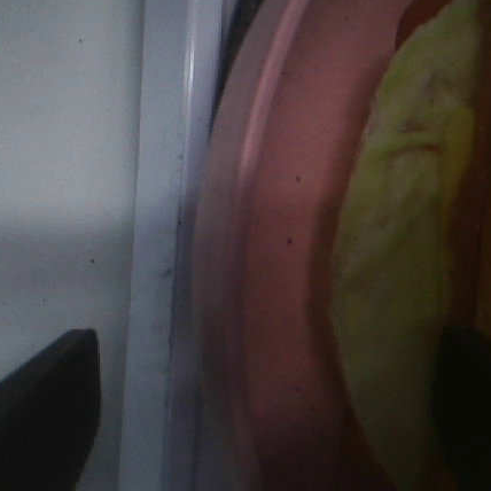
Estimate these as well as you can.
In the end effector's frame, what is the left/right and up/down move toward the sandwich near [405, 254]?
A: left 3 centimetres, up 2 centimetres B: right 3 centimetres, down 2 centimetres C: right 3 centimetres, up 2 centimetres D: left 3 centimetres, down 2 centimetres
C
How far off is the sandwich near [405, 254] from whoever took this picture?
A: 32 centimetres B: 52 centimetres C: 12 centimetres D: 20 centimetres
C
